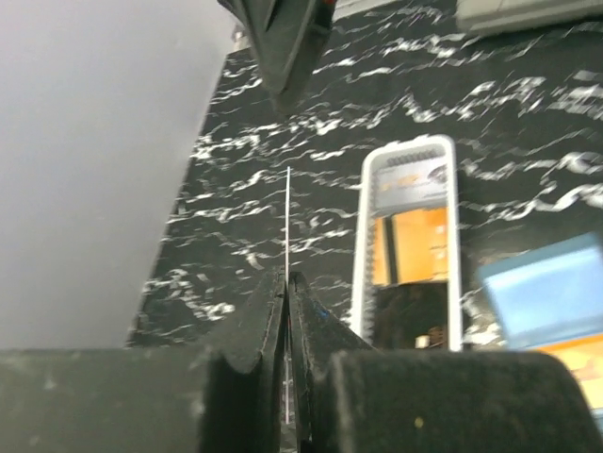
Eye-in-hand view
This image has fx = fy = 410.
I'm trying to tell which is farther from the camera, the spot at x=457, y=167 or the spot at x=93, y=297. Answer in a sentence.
The spot at x=93, y=297 sits farther back.
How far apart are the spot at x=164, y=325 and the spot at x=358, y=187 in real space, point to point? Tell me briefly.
~364 millimeters
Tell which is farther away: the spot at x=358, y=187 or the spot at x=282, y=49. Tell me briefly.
The spot at x=358, y=187, I'd say.
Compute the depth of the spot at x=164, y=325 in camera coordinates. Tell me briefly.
Somewhere near 628 millimeters.
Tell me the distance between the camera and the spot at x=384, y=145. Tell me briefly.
Close to 558 millimeters.
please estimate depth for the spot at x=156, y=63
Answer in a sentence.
That's 722 millimeters.
